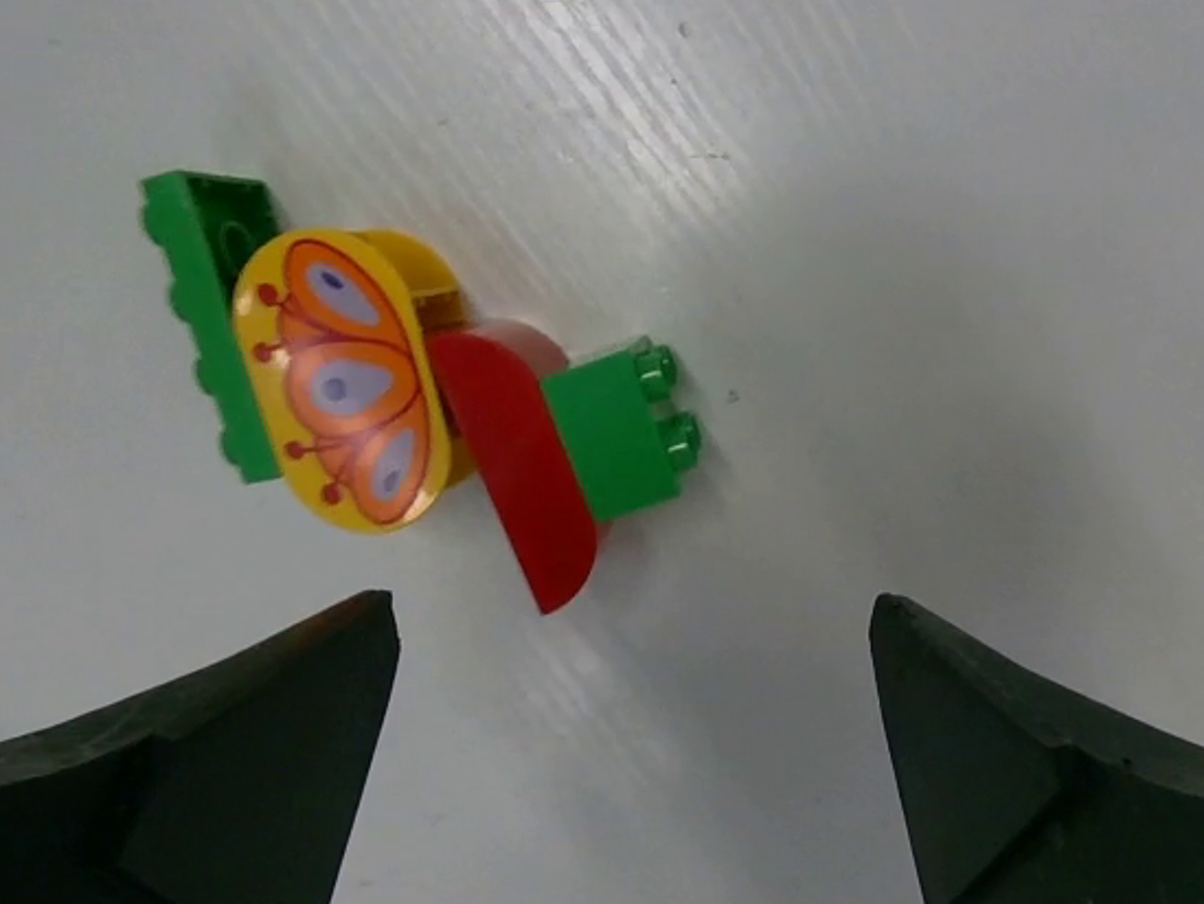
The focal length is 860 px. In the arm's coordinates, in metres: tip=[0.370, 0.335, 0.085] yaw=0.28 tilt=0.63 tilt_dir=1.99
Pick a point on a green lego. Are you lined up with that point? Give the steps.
Green lego: at (628, 442)
Going straight down, the gripper lands at: (667, 518)
Offset right in the picture ≈ -0.005 m
Offset up in the picture ≈ 0.025 m
Picture right, in the arm's axes = (cos(yaw), sin(yaw)) = (cos(0.28), sin(0.28)) = (0.961, 0.276)
Picture up, in the arm's axes = (-sin(yaw), cos(yaw)) = (-0.276, 0.961)
Move = offset right × picture right + offset up × picture up = -0.005 × (0.961, 0.276) + 0.025 × (-0.276, 0.961) = (-0.012, 0.023) m
New position = tip + move = (0.370, 0.335) + (-0.012, 0.023) = (0.358, 0.358) m
Length of the move = √((-0.012)² + 0.023²) = 0.026 m
Lined up (within 0.02 m)? 0.026 ≥ 0.02, so no
